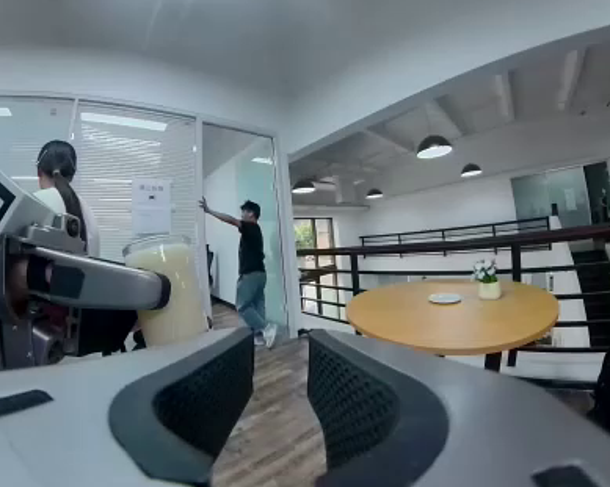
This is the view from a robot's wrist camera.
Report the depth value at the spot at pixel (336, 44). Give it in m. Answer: The camera is 2.188 metres from the spot at pixel (336, 44).
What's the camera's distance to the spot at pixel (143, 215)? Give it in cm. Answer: Somewhere near 171.1 centimetres.
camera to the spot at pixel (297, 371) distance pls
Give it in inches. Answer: Roughly 77.8 inches.
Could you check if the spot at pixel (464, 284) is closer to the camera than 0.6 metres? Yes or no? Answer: no
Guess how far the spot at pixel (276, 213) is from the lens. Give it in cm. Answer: The spot at pixel (276, 213) sits about 274.1 centimetres away.
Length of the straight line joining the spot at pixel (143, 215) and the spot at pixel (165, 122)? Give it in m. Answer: ~0.914 metres
